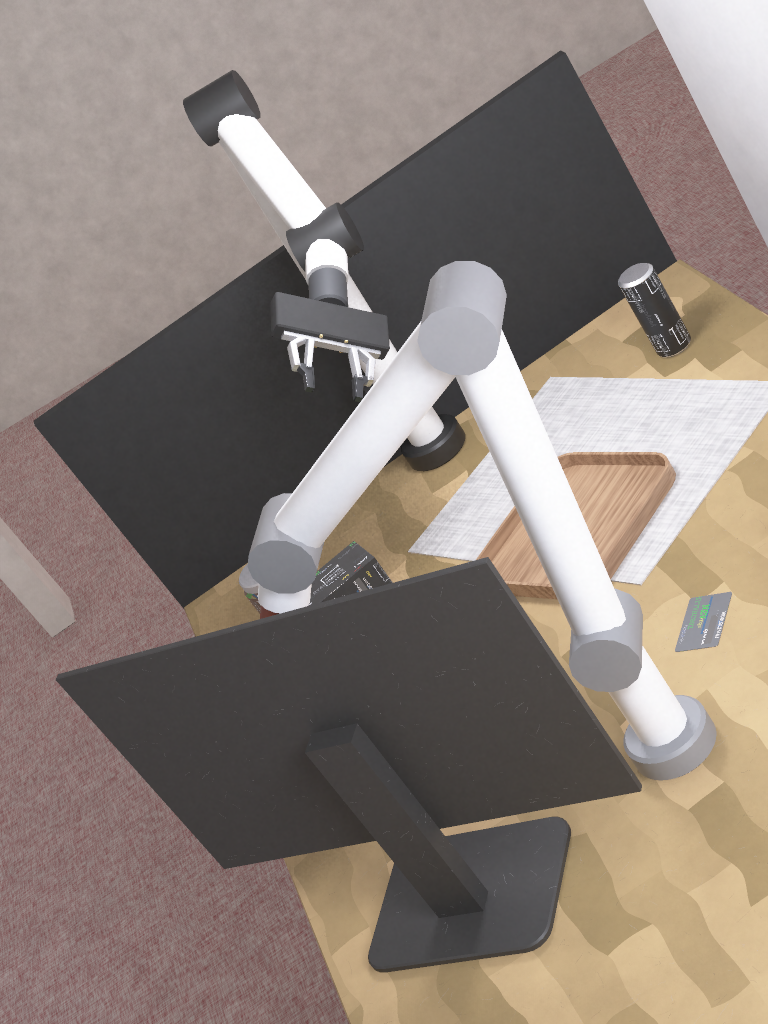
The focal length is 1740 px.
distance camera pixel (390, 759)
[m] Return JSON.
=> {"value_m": 1.72}
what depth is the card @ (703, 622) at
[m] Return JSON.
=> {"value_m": 1.98}
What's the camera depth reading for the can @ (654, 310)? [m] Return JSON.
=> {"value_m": 2.40}
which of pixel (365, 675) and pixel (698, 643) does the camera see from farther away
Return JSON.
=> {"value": "pixel (698, 643)"}
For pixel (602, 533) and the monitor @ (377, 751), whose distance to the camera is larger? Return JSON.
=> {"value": "pixel (602, 533)"}
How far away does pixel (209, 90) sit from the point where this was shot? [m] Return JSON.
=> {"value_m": 2.33}
